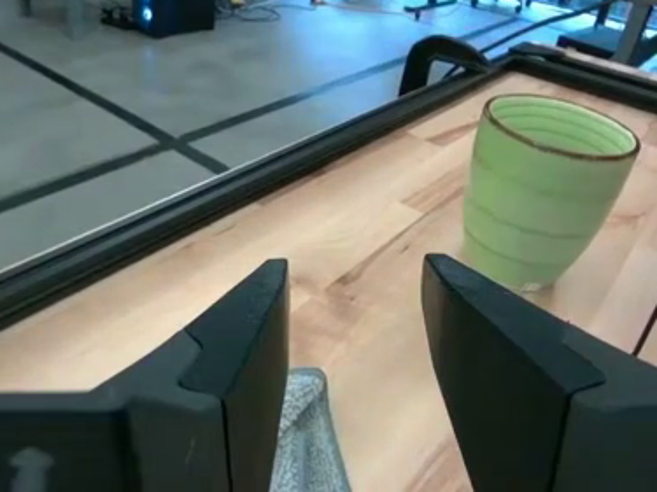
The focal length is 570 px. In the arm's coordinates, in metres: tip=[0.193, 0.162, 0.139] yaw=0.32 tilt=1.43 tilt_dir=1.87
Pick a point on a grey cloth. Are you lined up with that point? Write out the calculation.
Grey cloth: pixel (309, 454)
Going straight down, the gripper lands: below the picture
Offset right in the picture ~ 0.009 m
Offset up in the picture ~ 0.068 m
Picture right, in the arm's axes = (cos(yaw), sin(yaw)) = (cos(0.32), sin(0.32)) = (0.949, 0.315)
Picture up, in the arm's axes = (-sin(yaw), cos(yaw)) = (-0.315, 0.949)
Move = offset right * picture right + offset up * picture up = 0.009 * (0.949, 0.315) + 0.068 * (-0.315, 0.949) = (-0.013, 0.067) m
New position = tip + move = (0.193, 0.162) + (-0.013, 0.067) = (0.180, 0.229) m
Length of the move = sqrt((-0.013)**2 + 0.067**2) = 0.068 m
Lined up (within 0.02 m)? 0.068 >= 0.02, so no
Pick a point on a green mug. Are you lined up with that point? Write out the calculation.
Green mug: pixel (554, 153)
Going straight down, the gripper lands: below the picture
Offset right in the picture ~ 0.129 m
Offset up in the picture ~ 0.182 m
Picture right, in the arm's axes = (cos(yaw), sin(yaw)) = (cos(0.32), sin(0.32)) = (0.949, 0.315)
Picture up, in the arm's axes = (-sin(yaw), cos(yaw)) = (-0.315, 0.949)
Move = offset right * picture right + offset up * picture up = 0.129 * (0.949, 0.315) + 0.182 * (-0.315, 0.949) = (0.065, 0.213) m
New position = tip + move = (0.193, 0.162) + (0.065, 0.213) = (0.258, 0.375) m
Length of the move = sqrt(0.065**2 + 0.213**2) = 0.223 m
Lined up (within 0.02 m)? 0.223 >= 0.02, so no
